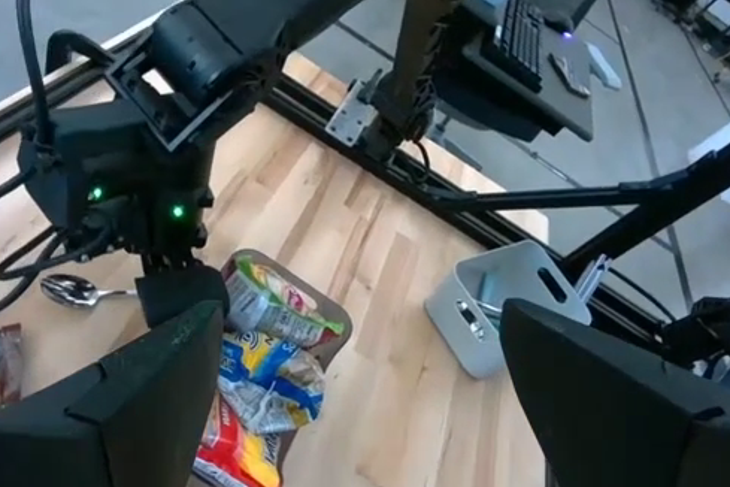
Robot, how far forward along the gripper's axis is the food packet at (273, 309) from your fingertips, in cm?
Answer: 26.2 centimetres
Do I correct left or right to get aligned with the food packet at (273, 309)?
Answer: left
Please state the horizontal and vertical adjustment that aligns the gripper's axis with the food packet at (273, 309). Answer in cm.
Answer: 4.9 centimetres to the left; 14.1 centimetres down
